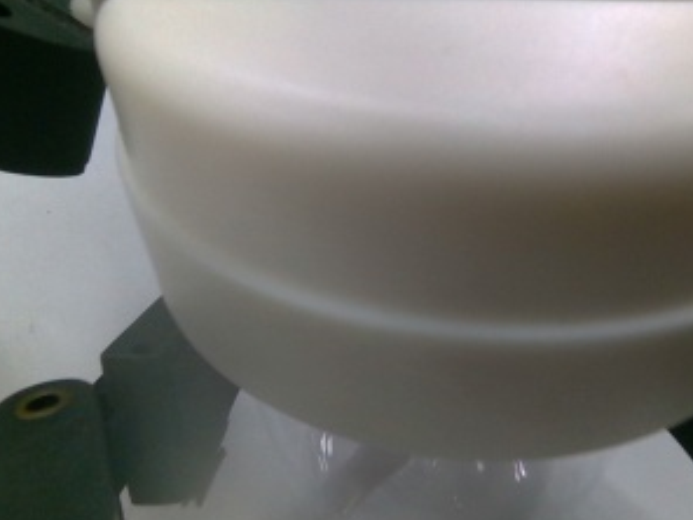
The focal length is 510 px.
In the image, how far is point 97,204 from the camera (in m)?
0.23

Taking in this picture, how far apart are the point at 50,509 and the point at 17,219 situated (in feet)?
0.69

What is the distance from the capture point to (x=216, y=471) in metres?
0.14

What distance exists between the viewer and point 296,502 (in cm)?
12.9

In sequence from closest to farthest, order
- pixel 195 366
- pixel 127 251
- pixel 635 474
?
pixel 195 366 < pixel 635 474 < pixel 127 251

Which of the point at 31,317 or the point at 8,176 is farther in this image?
the point at 8,176

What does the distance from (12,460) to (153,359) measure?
0.02 m

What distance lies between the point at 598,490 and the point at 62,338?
0.545 feet

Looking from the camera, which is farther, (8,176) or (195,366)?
(8,176)

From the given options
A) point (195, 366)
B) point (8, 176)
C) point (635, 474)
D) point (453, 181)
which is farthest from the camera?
point (8, 176)

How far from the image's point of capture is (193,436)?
75 millimetres

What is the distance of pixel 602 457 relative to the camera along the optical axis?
0.13 meters

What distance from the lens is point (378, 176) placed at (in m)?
0.04

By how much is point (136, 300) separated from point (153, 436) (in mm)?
122

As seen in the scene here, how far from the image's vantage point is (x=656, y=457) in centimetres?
12.9

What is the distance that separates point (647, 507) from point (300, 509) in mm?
86

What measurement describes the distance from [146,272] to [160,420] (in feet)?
0.44

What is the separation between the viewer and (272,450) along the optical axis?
0.457 ft

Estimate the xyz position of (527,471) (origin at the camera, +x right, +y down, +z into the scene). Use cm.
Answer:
(4.7, 5.5, 13.0)

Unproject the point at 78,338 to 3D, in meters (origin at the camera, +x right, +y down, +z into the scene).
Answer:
(-0.086, 0.025, 0.173)

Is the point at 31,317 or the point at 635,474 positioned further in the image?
the point at 31,317

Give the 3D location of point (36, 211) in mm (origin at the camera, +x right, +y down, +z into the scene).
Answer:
(-129, -20, 224)

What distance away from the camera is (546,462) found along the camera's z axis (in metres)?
0.13
